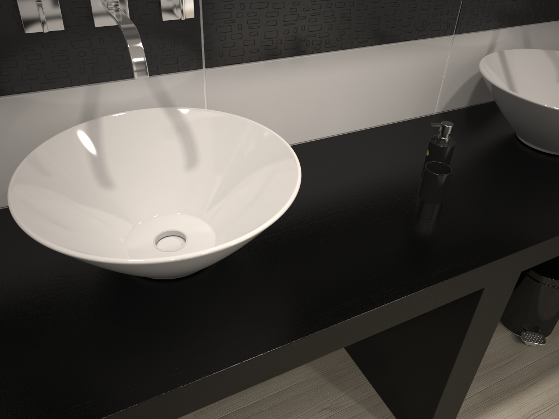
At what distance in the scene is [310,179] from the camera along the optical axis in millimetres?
1346

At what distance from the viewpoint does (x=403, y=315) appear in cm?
103

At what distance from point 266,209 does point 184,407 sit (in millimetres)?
388

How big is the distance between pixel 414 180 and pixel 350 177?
181 mm

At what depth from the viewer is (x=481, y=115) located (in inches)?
68.5

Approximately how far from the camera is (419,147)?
1.53 metres

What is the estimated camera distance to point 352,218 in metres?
1.21

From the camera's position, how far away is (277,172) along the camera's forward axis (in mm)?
1041

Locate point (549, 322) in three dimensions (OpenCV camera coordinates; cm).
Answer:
(107, 51, 192)

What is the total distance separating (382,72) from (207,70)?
1.91 feet

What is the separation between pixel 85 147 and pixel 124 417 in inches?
23.3

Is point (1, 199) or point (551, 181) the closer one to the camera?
point (1, 199)

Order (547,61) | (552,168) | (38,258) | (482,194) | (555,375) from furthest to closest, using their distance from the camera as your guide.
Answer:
1. (555,375)
2. (547,61)
3. (552,168)
4. (482,194)
5. (38,258)

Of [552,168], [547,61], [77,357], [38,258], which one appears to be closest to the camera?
[77,357]

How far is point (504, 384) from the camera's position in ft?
5.91

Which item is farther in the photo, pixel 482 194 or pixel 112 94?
pixel 482 194

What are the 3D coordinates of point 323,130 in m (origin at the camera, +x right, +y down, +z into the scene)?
(0.14, -0.20, 1.53)

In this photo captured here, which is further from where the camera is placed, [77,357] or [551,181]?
[551,181]

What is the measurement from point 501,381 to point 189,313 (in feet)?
4.65

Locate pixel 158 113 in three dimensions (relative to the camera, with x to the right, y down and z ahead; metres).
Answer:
(-0.30, -0.20, 1.18)

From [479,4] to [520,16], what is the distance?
226mm

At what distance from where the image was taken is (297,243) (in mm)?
1119

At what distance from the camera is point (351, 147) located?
151cm
